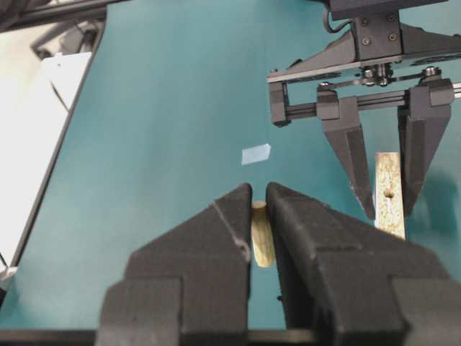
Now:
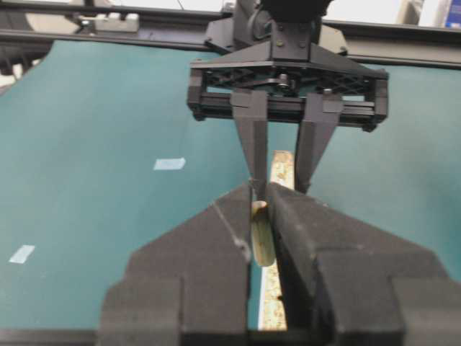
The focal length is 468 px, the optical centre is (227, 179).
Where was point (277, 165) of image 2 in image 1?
[382, 176]
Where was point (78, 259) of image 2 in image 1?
hidden
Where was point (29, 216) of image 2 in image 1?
[139, 243]
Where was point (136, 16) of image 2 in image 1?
out of view
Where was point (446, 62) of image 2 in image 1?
out of view
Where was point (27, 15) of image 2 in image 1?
out of view
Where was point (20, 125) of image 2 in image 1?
[91, 113]
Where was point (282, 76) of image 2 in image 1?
[375, 75]
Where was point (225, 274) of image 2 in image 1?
on the gripper
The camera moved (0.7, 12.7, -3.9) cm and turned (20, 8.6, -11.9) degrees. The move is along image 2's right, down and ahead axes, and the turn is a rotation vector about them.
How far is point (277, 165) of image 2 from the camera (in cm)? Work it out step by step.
Same point in image 1: (382, 176)
Lens distortion: small
Corrected for the turn = (382, 176) rotated by (-20, -8.6, 11.9) degrees = (295, 369)
Parallax in y = 369 - 165 = 204 px
Pixels from centre = 369 - 179 = 190 px
Depth = (focal length · move down - pixels from centre · move ahead) / parallax = (468 · 12.7 - 190 · (-3.9)) / 204 = (5943.6 - (-741)) / 204 = 6684.6 / 204 = 32.8 cm
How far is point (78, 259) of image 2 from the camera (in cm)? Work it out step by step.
Same point in image 1: hidden, so can't triangulate
Depth ≈ 32.2 cm
